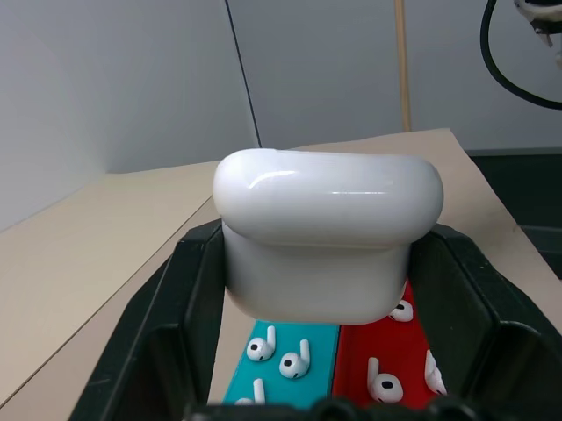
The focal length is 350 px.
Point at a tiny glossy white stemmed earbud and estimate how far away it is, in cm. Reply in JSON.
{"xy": [260, 350], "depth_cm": 21.8}
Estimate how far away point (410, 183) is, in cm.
7.0
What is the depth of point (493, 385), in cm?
6.5
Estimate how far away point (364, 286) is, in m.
0.088
